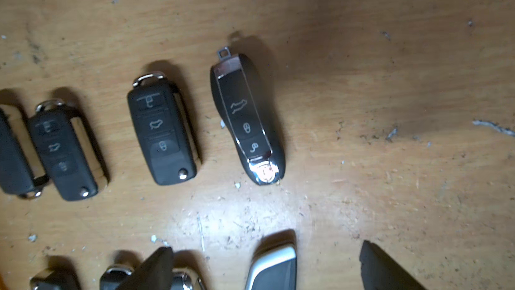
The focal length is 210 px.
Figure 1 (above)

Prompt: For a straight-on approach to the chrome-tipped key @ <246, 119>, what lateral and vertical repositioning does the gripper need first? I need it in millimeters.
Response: 10 mm to the left; 41 mm up.

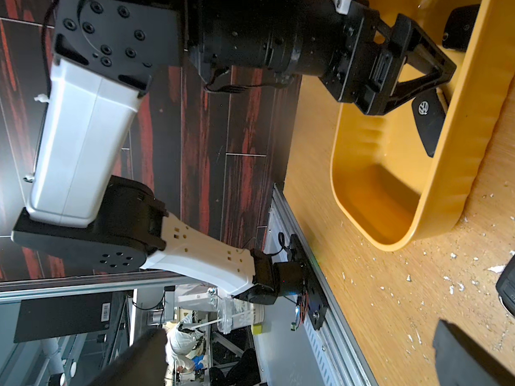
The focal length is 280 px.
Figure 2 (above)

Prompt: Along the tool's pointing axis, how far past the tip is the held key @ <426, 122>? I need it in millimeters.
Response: 206 mm.

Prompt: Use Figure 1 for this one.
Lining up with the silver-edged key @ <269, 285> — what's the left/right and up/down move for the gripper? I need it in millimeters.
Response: 5 mm to the right; 71 mm down.

